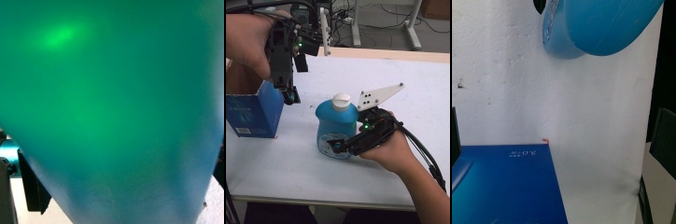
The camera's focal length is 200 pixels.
Q: In this picture, how far from the camera is the blue box located at (x=502, y=186)? I need it in centimeters. Just the number.
A: 18.1
Q: Which one is deeper in the image, the spot at pixel (x=669, y=94) or the spot at pixel (x=460, y=211)?
A: spot at pixel (x=669, y=94)
Q: Does the spot at pixel (x=535, y=117) appear deeper in the image than the spot at pixel (x=557, y=198)? (yes/no)
A: yes
